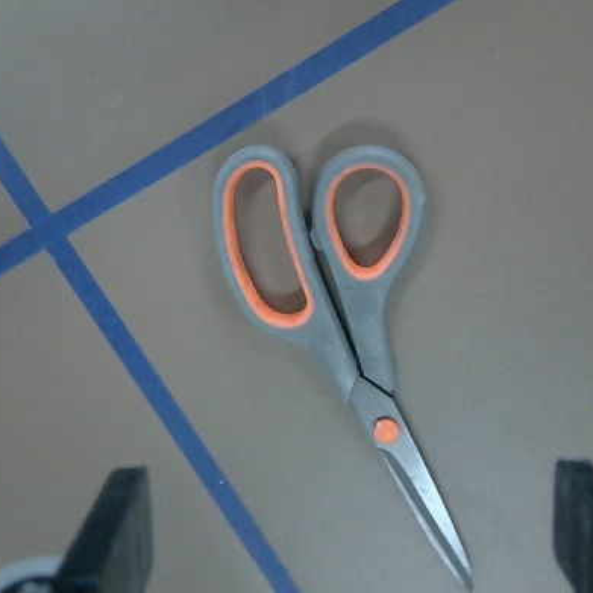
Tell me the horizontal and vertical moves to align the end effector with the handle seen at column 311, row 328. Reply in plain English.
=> The horizontal and vertical correction to target the handle seen at column 311, row 328 is 0.7 cm to the left and 1.5 cm up.
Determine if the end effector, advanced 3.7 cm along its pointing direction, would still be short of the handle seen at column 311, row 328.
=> yes
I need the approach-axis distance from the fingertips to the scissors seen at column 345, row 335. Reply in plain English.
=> Depth-wise, along the approach, the scissors seen at column 345, row 335 lies in front of the fingers by 8.8 cm.
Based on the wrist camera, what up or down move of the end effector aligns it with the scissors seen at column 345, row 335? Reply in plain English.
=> In the eye-in-hand camera, the up/down gap between the gripper's aim and the scissors seen at column 345, row 335 is 1.2 cm up.
